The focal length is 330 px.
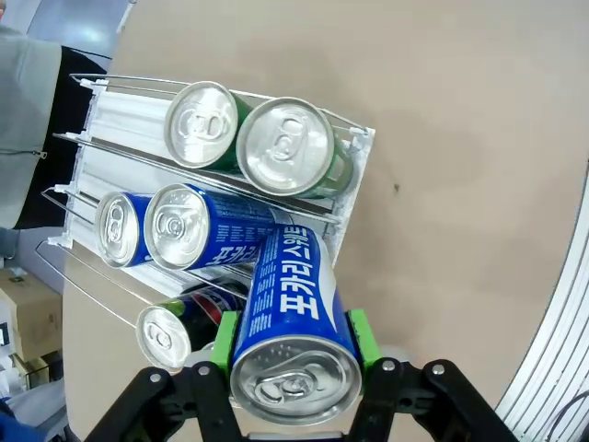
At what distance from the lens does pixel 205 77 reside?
33.5 centimetres

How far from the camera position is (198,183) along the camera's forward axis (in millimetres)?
338

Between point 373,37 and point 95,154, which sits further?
point 95,154

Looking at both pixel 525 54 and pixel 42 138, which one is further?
pixel 42 138

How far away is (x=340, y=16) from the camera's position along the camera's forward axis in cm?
29.2

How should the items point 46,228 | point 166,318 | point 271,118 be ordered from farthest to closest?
point 46,228
point 166,318
point 271,118

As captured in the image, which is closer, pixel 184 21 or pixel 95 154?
pixel 184 21

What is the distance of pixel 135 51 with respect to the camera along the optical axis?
1.189 ft

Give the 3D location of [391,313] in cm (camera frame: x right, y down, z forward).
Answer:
(9.0, 8.4, 29.6)

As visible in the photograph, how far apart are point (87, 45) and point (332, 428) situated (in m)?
2.221

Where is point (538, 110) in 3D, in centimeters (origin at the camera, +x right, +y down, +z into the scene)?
(23.6, -10.9, 24.6)

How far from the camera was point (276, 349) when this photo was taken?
10.6cm

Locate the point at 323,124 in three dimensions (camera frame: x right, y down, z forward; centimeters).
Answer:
(1.4, -5.1, 16.4)

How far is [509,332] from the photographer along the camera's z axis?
0.264 meters

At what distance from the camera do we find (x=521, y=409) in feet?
0.844

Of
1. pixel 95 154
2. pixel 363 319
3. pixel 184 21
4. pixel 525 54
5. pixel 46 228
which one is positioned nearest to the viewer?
pixel 363 319

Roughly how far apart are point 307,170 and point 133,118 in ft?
0.984

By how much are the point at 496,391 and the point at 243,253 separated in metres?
0.292

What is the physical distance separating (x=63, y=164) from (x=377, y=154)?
1.648ft

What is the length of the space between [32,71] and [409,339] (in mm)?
632

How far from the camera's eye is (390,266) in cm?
29.4

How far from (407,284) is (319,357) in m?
0.206

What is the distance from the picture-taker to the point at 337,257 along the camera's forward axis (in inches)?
11.99
